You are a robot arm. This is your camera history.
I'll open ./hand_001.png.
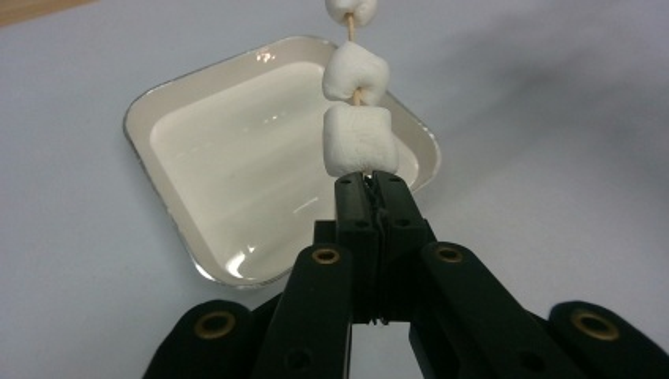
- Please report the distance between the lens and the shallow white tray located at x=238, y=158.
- 213 mm
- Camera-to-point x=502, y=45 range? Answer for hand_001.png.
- 290 mm
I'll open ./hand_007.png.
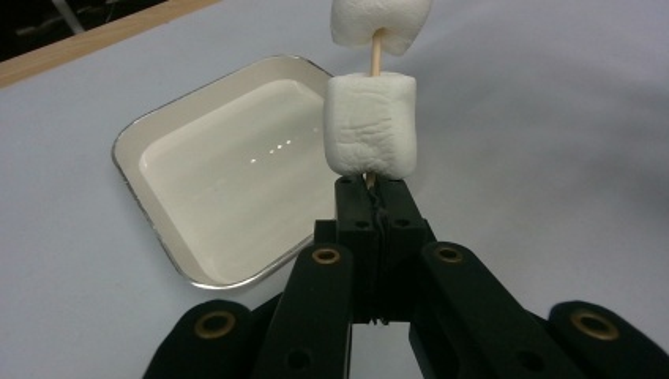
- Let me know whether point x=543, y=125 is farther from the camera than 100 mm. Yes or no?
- Yes
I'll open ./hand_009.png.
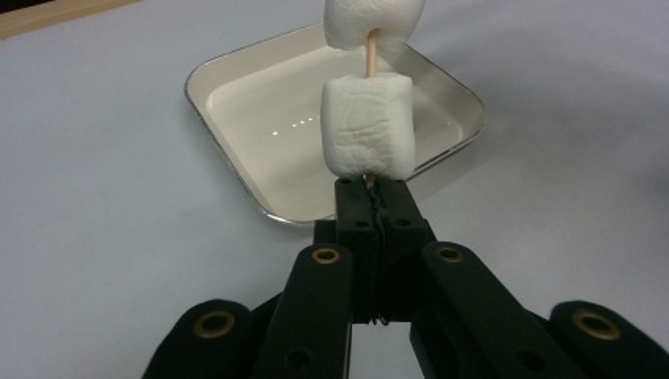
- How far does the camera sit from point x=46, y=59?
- 266 mm
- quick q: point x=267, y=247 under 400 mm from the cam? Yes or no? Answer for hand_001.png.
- Yes
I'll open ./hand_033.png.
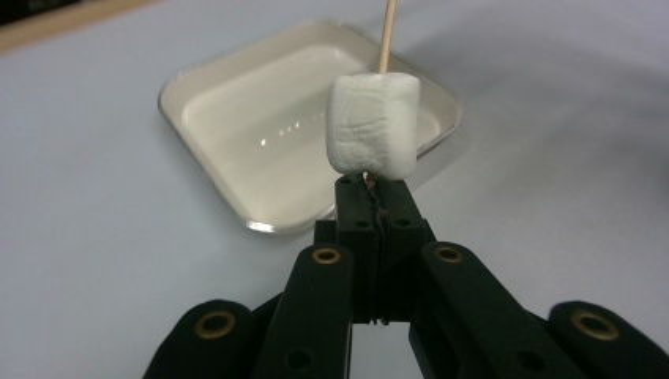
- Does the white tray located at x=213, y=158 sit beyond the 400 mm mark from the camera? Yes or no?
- No
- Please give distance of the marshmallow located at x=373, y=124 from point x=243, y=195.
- 121 mm
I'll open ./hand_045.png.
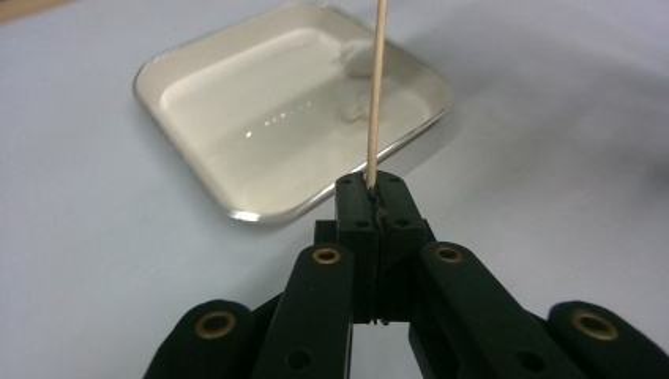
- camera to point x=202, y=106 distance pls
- 217 mm
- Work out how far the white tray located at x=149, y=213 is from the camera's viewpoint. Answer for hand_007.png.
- 185 mm
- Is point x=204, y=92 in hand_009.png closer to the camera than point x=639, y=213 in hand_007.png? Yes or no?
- No
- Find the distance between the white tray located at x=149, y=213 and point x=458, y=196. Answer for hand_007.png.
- 175 mm
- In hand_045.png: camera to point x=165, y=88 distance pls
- 223 mm
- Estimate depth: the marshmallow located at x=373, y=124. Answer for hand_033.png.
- 91 mm
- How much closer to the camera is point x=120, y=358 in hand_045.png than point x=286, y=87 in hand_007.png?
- 134 mm
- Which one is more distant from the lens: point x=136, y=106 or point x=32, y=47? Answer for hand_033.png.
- Point x=32, y=47
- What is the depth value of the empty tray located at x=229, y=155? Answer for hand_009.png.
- 195 mm
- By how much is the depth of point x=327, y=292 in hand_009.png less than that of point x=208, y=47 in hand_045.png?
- 172 mm
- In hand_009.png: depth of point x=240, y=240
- 177 mm
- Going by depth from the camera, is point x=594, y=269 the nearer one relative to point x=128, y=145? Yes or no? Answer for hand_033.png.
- Yes
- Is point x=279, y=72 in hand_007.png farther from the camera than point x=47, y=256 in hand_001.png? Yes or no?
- Yes
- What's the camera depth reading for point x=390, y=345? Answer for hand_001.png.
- 162 mm
